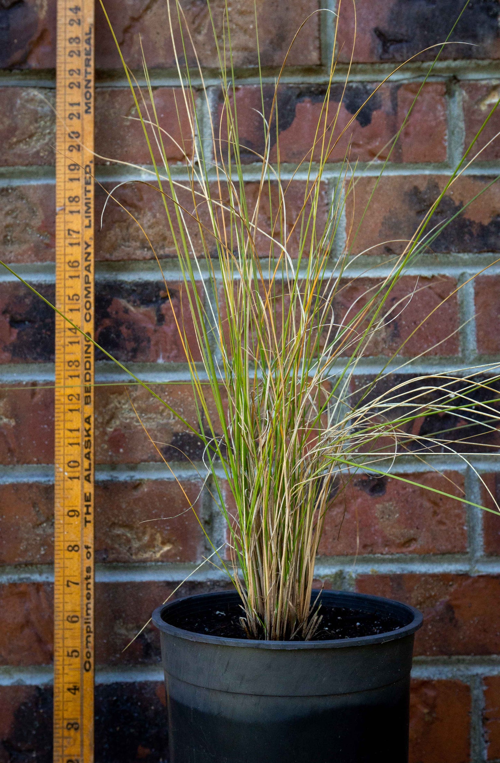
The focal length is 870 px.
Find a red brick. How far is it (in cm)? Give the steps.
Location: (356, 133)
Opposite edges: (218, 122), (445, 124)
Size in the image = sqrt((445 - 218)^2 + (124 - 122)^2) = 227 px
Real size ≈ 20.3 cm
Distance = focal length * real size / size in the image = 870 * 20.3 / 227 = 77.8 cm
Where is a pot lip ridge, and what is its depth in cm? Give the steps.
Location: (295, 643)
Opposite edges: (158, 627), (421, 623)
Size in the image = sqrt((421 - 158)^2 + (627 - 623)^2) = 263 px
Real size ≈ 16.2 cm
Distance = focal length * real size / size in the image = 870 * 16.2 / 263 = 53.6 cm
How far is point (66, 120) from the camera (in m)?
0.743
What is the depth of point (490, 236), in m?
0.778
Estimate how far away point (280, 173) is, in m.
0.778
